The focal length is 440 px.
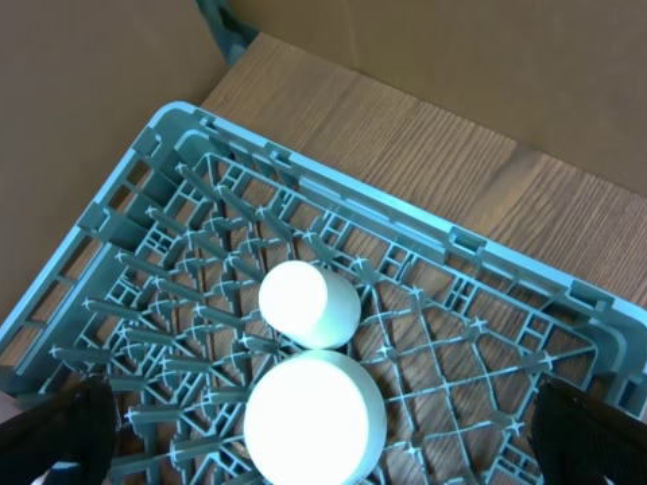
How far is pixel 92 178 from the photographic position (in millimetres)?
517

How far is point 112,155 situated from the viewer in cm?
52.5

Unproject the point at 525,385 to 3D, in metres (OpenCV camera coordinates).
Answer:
(0.179, 0.128, 0.387)

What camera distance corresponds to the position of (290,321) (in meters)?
0.343

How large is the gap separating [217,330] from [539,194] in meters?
0.365

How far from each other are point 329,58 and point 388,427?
443mm

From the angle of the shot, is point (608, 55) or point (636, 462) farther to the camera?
point (608, 55)

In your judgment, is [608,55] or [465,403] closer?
[608,55]

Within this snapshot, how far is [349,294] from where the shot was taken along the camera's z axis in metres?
0.389

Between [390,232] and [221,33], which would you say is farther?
[221,33]

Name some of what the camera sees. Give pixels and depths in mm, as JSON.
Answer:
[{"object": "cup", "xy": [310, 299], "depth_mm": 342}, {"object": "grey dish rack", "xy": [543, 338], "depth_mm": 392}, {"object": "white bowl", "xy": [312, 418], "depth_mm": 338}]

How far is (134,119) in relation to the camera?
1.726 feet

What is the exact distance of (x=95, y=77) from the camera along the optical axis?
1.513 ft

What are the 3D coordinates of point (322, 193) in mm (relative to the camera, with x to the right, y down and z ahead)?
(-1, -49, 436)

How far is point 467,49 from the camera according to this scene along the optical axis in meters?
0.400

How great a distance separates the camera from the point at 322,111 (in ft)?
1.775

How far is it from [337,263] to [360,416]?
0.166 metres

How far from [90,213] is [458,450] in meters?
0.417
